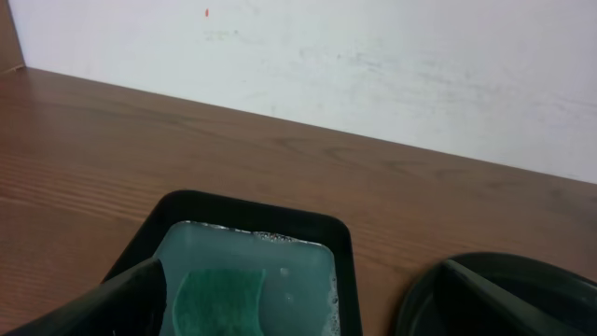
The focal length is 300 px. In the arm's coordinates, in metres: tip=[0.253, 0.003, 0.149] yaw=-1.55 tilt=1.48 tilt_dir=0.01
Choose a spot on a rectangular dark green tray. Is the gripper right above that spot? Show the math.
Rectangular dark green tray: pixel (251, 210)
Going straight down, the gripper lands: below the image
Gap right in the image ≈ -0.026 m
Gap up in the image ≈ 0.183 m
Image right, in the arm's axes = (cos(yaw), sin(yaw)) = (cos(-1.55), sin(-1.55)) = (0.021, -1.000)
Image up, in the arm's axes = (-sin(yaw), cos(yaw)) = (1.000, 0.021)
Move = gap right × image right + gap up × image up = -0.026 × (0.021, -1.000) + 0.183 × (1.000, 0.021) = (0.182, 0.030) m
New position = tip + move = (0.253, 0.003) + (0.182, 0.030) = (0.435, 0.033) m
Length of the move = √(0.182² + 0.030²) = 0.184 m
Lined up (within 0.02 m)? 0.184 ≥ 0.02, so no
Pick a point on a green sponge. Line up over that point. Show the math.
Green sponge: pixel (220, 299)
Going straight down, the gripper lands: below the image
Gap right in the image ≈ -0.034 m
Gap up in the image ≈ 0.079 m
Image right, in the arm's axes = (cos(yaw), sin(yaw)) = (cos(-1.55), sin(-1.55)) = (0.021, -1.000)
Image up, in the arm's axes = (-sin(yaw), cos(yaw)) = (1.000, 0.021)
Move = gap right × image right + gap up × image up = -0.034 × (0.021, -1.000) + 0.079 × (1.000, 0.021) = (0.078, 0.036) m
New position = tip + move = (0.253, 0.003) + (0.078, 0.036) = (0.331, 0.039) m
Length of the move = √(0.078² + 0.036²) = 0.086 m
Lined up before moving (within 0.02 m)? 0.086 ≥ 0.02, so no
